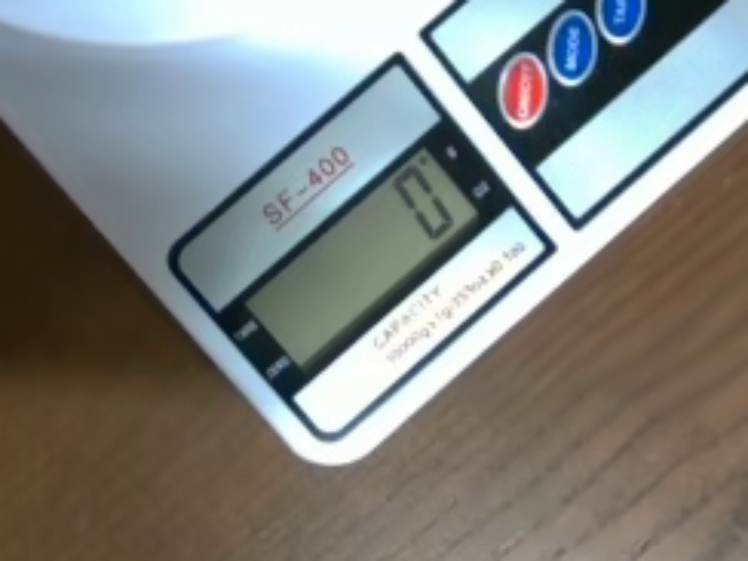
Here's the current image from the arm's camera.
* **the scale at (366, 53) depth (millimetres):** 213
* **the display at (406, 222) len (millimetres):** 51
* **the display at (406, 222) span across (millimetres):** 19
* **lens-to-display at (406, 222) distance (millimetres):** 217
